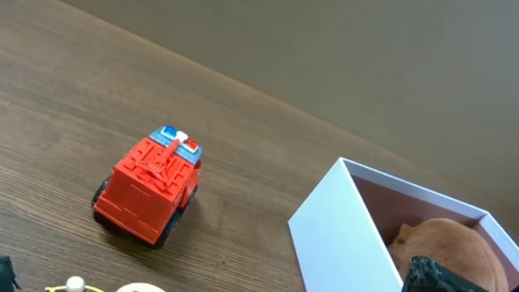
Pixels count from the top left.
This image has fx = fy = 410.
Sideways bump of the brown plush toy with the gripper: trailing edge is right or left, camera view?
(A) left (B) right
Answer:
A
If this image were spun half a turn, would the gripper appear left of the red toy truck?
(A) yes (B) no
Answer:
A
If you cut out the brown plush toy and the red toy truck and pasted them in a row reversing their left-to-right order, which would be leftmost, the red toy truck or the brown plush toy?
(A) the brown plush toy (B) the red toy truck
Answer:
A
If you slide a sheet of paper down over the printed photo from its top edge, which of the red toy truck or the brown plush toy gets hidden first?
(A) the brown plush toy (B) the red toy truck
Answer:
B
